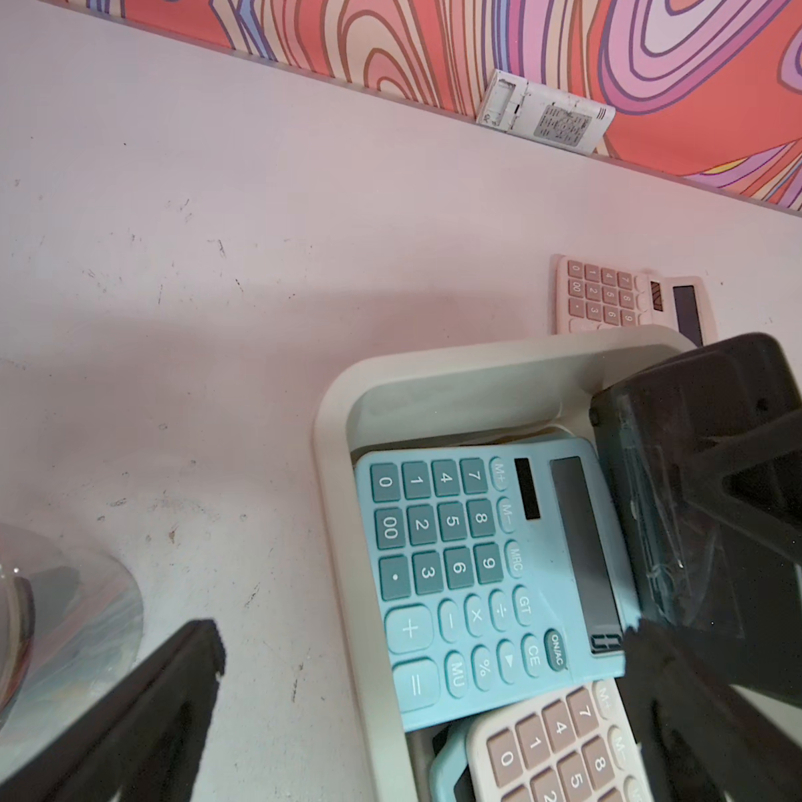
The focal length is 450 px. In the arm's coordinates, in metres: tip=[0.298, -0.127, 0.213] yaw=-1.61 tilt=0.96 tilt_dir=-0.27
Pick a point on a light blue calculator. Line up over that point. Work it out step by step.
Light blue calculator: at (506, 594)
Going straight down, the gripper lands at: (359, 641)
Gap right in the picture ~ 0.075 m
Gap up in the picture ~ 0.017 m
Picture right, in the arm's axes = (cos(yaw), sin(yaw)) = (cos(-1.61), sin(-1.61)) = (-0.039, -0.999)
Picture up, in the arm's axes = (-sin(yaw), cos(yaw)) = (0.999, -0.039)
Move = gap right * picture right + gap up * picture up = 0.075 * (-0.039, -0.999) + 0.017 * (0.999, -0.039) = (0.014, -0.076) m
New position = tip + move = (0.298, -0.127) + (0.014, -0.076) = (0.312, -0.203) m
Distance to move = sqrt(0.014**2 + (-0.076)**2) = 0.077 m
Lined up already (within 0.02 m)? 0.077 >= 0.02, so no
